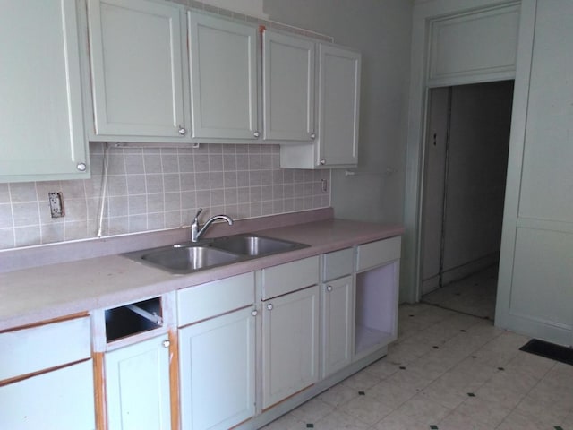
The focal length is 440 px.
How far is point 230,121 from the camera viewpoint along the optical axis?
2262 millimetres

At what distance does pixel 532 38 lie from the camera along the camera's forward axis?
10.5 ft

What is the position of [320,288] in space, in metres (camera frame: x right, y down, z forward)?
(0.19, 0.41, 2.46)

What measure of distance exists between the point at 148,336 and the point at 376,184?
252 centimetres

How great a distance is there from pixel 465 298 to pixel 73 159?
12.4 feet

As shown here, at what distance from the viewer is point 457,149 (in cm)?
459

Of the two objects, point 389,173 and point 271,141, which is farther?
point 389,173

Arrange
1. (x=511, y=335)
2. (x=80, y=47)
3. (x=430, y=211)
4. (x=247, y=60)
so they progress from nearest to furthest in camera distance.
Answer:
(x=80, y=47) < (x=247, y=60) < (x=511, y=335) < (x=430, y=211)

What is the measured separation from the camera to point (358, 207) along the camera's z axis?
362 centimetres

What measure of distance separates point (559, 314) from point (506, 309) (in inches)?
14.5

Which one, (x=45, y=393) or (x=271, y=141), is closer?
(x=45, y=393)

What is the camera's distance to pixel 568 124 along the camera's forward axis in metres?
3.11

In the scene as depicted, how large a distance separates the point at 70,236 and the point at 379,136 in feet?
8.40

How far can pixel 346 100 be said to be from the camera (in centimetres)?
290

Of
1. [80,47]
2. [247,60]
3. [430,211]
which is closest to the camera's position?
[80,47]

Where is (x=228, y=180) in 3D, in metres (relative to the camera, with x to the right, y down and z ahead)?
(-0.35, -0.21, 2.67)

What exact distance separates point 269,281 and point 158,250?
59cm

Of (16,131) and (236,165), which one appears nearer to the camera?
(16,131)

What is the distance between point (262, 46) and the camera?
2.37 meters

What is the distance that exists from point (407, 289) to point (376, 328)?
44.5 inches

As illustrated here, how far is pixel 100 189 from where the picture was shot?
2.14m

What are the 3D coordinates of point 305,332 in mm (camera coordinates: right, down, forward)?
(105, 643, 2408)

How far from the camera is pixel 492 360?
9.98ft
